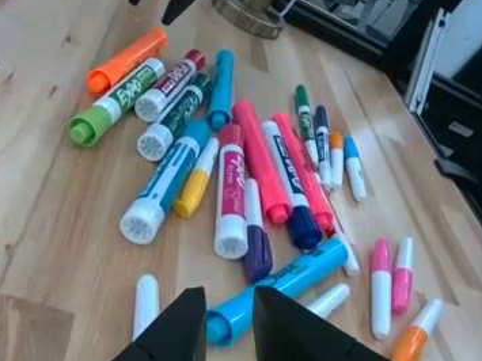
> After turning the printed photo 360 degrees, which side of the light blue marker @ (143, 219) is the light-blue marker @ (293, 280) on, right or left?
Right
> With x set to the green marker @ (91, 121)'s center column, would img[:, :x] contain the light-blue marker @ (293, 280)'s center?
No
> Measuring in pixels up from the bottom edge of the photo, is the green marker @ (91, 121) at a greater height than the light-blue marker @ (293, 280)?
Yes
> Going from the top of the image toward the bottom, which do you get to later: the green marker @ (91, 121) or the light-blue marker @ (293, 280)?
The light-blue marker
